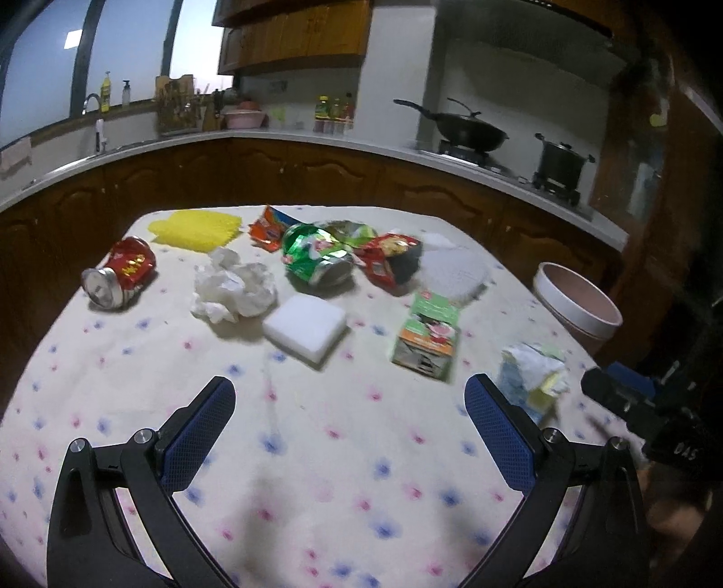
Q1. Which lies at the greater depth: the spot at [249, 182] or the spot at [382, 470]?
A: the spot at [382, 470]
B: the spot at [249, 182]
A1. B

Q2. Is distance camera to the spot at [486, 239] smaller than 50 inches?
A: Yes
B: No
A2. A

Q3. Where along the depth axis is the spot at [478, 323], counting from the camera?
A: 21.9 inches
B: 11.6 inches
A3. B

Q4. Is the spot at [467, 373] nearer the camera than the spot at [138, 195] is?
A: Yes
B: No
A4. A

